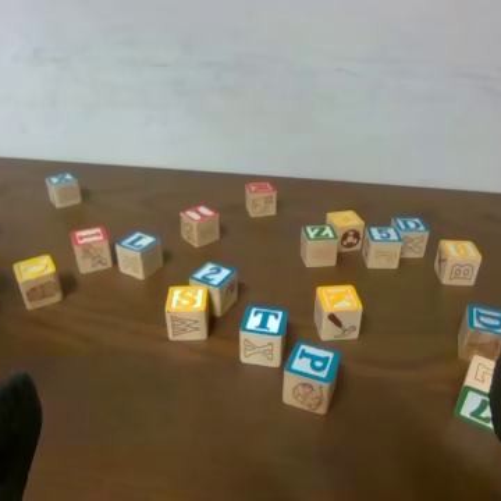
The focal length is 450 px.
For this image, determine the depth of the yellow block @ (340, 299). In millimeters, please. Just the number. 347
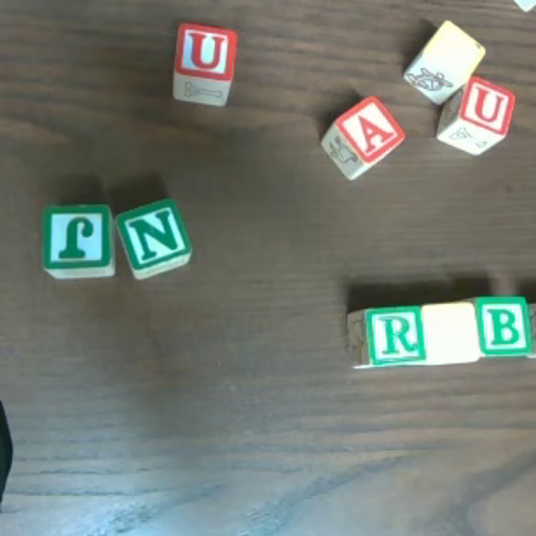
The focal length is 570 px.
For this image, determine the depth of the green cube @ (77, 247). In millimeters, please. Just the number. 260
